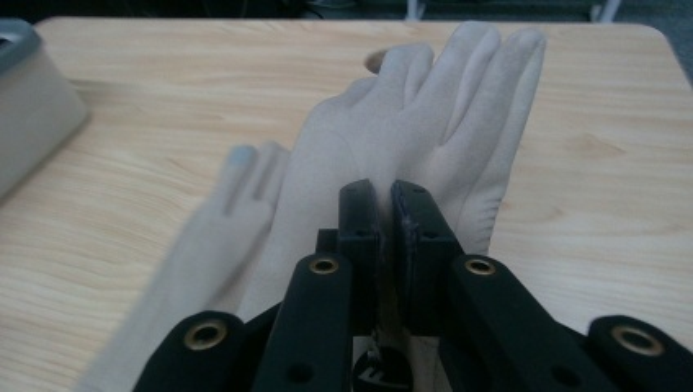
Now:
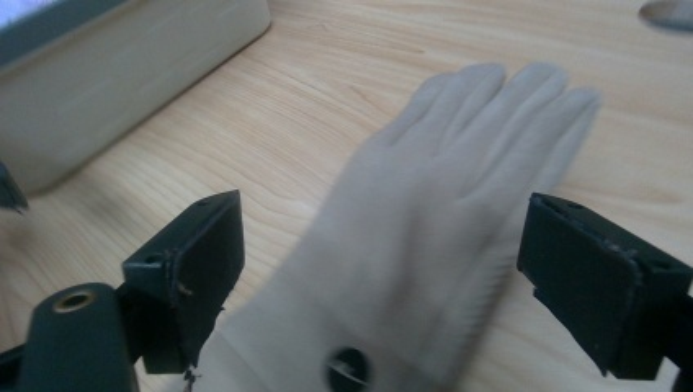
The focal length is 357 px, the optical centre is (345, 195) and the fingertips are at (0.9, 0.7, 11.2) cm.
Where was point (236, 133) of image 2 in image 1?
[68, 221]
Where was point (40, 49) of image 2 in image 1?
out of view
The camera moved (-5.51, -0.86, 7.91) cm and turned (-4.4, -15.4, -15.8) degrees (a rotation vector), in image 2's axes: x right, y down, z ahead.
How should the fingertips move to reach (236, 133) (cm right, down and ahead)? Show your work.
Match in image 1: (68, 221)
Lens distortion: small
Without the rotation = (68, 221) rotated by (4.4, 15.4, 15.8) degrees = (202, 138)
Parallax in x = 202 - 236 = -34 px
Pixels from centre = 202 - 345 = -143 px
Depth = (focal length * move right - pixels from centre * move ahead) / parallax = (357 * (-5.51) - (-143) * 7.91) / (-34) = (-1967.07 - (-1131.13)) / (-34) = -835.94 / (-34) = 24.6 cm
Right of the camera = (x - centre x) * depth / focal length = (236 - 345) * 24.6 / 357 = -7.5 cm
Down from the camera = (y - centre y) * depth / focal length = (133 - 195) * 24.6 / 357 = -4.3 cm
Offset = (right, down, depth) - fingertips = (-7.5, -4.3, 24.6) - (0.9, 0.7, 11.2) = (-8.4, -5.0, 13.4) cm
Would the fingertips close on that exact spot? no
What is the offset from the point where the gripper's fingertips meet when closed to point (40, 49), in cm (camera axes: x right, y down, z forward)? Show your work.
Match in image 1: out of view, so can't triangulate
Depth by eye: about 19.5 cm
Right of the camera: about -16.9 cm
Down from the camera: about -8.1 cm
Offset = (right, down, depth) - fingertips = (-16.9, -8.1, 19.5) - (0.9, 0.7, 11.2) = (-17.8, -8.8, 8.3) cm
Would the fingertips close on that exact spot? no
